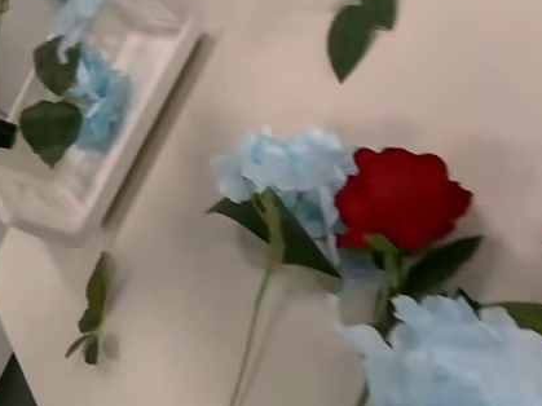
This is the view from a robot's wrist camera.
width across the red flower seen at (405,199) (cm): 8.2
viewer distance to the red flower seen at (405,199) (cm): 30.4
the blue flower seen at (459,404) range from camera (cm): 20.4
